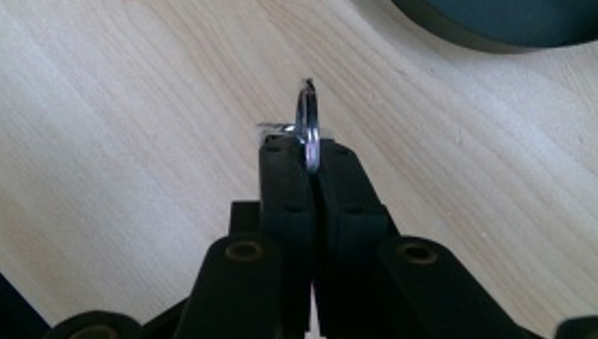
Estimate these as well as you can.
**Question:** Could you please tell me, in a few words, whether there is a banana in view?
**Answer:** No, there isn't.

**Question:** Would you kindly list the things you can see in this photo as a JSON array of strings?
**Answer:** ["black gripper", "shiny metal ring", "light wood-grain surface", "dark rounded object"]

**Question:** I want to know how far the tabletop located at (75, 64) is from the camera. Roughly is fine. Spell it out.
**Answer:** Twenty-one centimetres.

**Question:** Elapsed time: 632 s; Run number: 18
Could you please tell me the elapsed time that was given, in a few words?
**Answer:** 632 s

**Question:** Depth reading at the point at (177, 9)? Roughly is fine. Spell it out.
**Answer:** Twenty-one centimetres.

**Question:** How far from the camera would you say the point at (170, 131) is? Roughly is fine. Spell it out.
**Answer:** Twenty-two centimetres.

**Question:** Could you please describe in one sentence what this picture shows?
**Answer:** A black robotic gripper holds a small shiny metal ring above a light wood-grain surface, with part of a dark rounded object at the top right.

